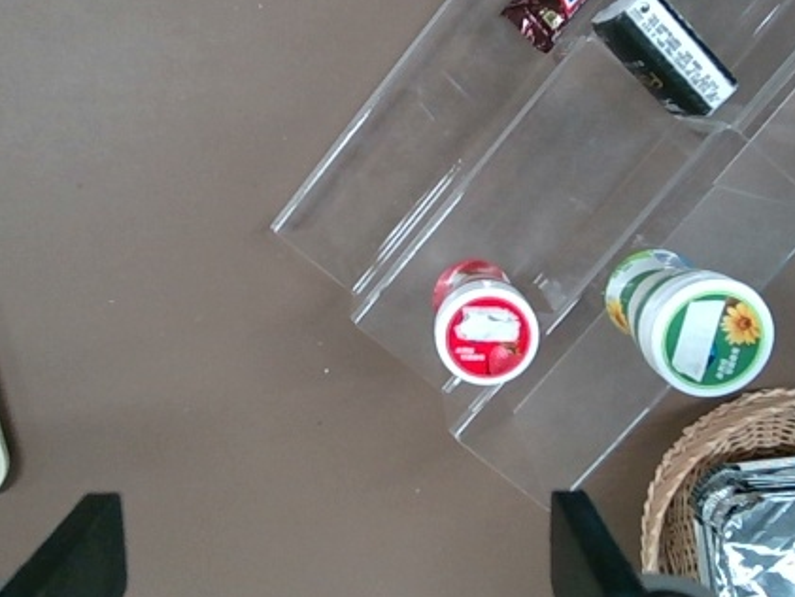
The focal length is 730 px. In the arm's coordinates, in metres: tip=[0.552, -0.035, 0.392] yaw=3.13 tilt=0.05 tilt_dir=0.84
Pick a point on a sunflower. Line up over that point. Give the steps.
Sunflower: pixel (741, 322)
Spot straight below the gripper: (392, 230)
Error right in the image ≈ 0.160 m
Error up in the image ≈ -0.011 m
Image right, in the arm's axes = (cos(yaw), sin(yaw)) = (cos(3.13), sin(3.13)) = (-1.000, 0.012)
Image up, in the arm's axes = (-sin(yaw), cos(yaw)) = (-0.012, -1.000)
Move = error right · image right + error up · image up = 0.160 · (-1.000, 0.012) + (-0.011) · (-0.012, -1.000) = (-0.160, 0.013) m
Target = tip + move = (0.552, -0.035) + (-0.160, 0.013) = (0.392, -0.022) m
Distance to move = √((-0.160)² + 0.013²) = 0.161 m
Lined up to begin with (within 0.02 m)? 0.161 ≥ 0.02, so no
